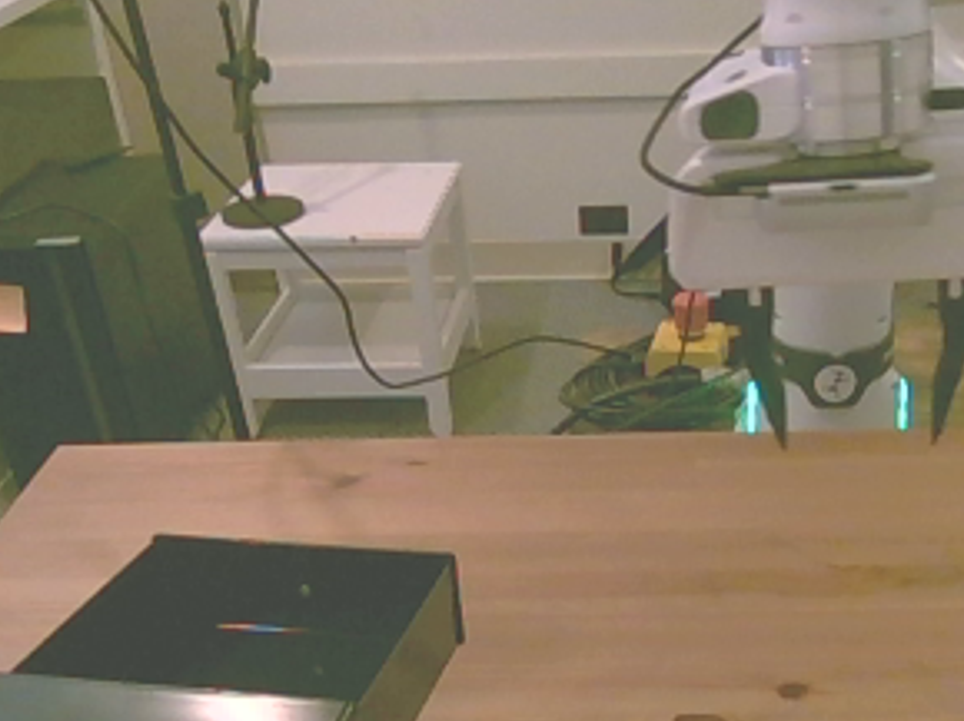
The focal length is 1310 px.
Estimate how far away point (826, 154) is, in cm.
65.6
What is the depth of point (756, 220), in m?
0.689
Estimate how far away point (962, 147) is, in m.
0.653
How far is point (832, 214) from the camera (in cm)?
68.0
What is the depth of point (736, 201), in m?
0.689
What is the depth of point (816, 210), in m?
0.681
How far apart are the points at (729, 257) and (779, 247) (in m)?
0.027
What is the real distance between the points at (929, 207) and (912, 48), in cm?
8.0
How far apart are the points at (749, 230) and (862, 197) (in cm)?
6.1
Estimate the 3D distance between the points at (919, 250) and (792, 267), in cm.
6.6
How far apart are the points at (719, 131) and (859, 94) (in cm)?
7.3
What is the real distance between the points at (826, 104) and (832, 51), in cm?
2.5
